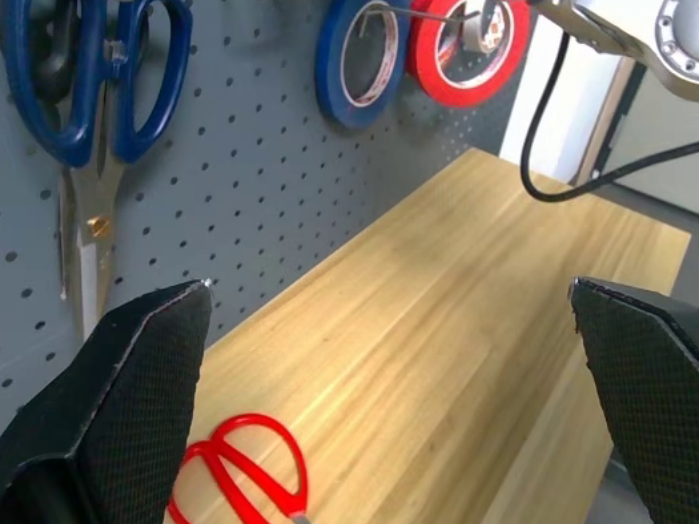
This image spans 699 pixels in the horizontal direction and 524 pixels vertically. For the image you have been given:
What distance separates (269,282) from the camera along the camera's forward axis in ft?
1.441

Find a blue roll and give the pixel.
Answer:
[361,48]

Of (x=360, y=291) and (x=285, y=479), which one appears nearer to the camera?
(x=285, y=479)

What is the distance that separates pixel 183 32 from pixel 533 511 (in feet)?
1.120

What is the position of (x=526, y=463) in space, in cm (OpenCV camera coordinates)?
(12.1, 13.8, 35.9)

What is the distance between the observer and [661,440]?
0.076 metres

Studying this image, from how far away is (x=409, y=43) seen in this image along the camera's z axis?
425 mm

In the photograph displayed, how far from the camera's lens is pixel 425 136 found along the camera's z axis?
1.859ft

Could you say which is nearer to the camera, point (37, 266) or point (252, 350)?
point (37, 266)

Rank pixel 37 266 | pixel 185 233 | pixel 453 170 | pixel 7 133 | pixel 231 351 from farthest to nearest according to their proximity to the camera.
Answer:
1. pixel 453 170
2. pixel 231 351
3. pixel 185 233
4. pixel 37 266
5. pixel 7 133

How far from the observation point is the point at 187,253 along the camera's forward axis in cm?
34.0

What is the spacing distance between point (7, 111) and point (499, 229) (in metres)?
0.470

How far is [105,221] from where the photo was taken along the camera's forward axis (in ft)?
0.832

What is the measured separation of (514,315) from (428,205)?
0.174 m

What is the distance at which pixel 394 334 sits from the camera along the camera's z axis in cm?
43.6

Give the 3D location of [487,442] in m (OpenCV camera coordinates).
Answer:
(0.097, 0.127, 0.369)

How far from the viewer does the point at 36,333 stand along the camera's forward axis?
0.899 ft

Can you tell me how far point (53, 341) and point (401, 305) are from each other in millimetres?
273
